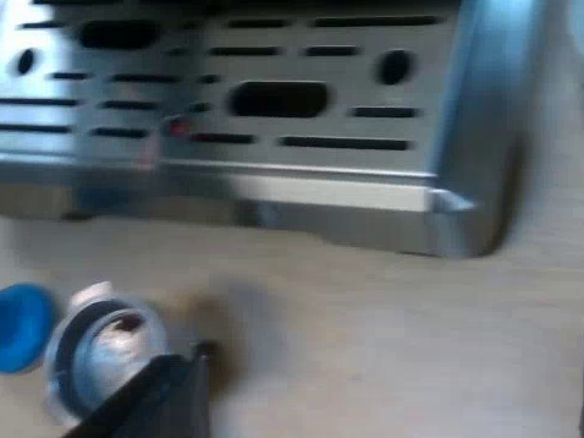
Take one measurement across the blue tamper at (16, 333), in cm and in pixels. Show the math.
Real size ≈ 5.1 cm
Edges: (16, 284), (16, 372)
Size in the image = 372 − 284 = 88 px
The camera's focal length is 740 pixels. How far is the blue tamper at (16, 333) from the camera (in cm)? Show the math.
Distance = focal length × real size ÷ size in the image = 740 × 5.1 ÷ 88 = 42.9 cm
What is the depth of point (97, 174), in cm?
38.6
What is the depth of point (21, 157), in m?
0.400
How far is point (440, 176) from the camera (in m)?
0.323
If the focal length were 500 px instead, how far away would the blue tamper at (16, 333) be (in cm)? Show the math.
Distance = focal length × real size ÷ size in the image = 500 × 5.1 ÷ 88 = 29.0 cm
